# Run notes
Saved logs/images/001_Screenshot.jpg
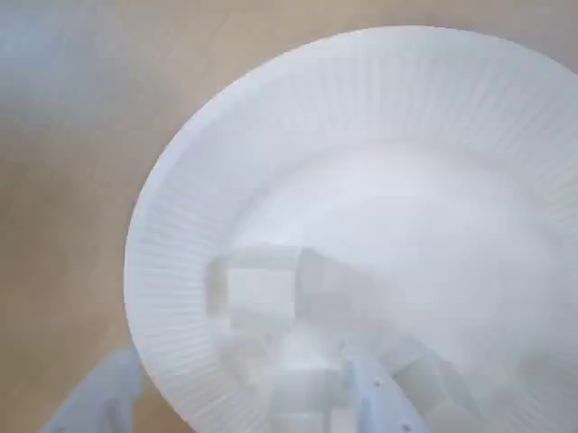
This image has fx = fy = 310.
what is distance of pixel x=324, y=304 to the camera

13.3 cm

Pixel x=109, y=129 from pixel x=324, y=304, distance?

12.0 cm

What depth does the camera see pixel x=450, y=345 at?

13.1 cm

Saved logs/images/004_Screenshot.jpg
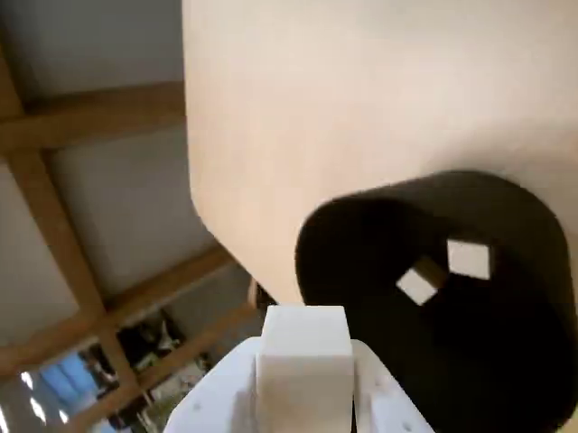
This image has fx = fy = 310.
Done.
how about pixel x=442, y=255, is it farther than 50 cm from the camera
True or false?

False

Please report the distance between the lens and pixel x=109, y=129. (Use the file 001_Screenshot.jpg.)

13.7 cm

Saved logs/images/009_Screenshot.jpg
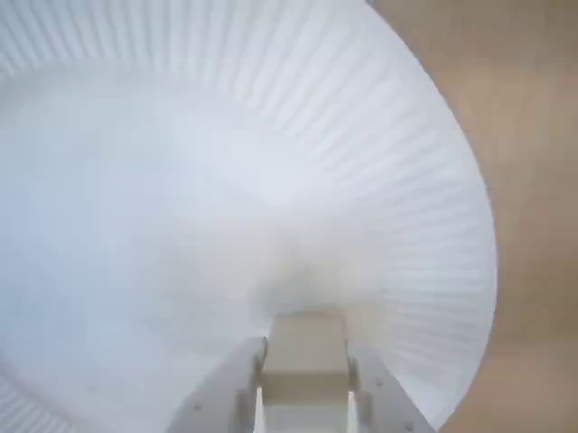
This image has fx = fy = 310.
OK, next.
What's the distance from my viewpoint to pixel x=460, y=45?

9.2 cm

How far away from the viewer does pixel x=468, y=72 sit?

9.4 cm

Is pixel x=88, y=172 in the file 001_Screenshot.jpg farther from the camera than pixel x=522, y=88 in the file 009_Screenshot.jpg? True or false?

True

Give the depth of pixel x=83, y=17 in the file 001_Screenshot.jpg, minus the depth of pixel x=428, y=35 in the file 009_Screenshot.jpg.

3.4 cm

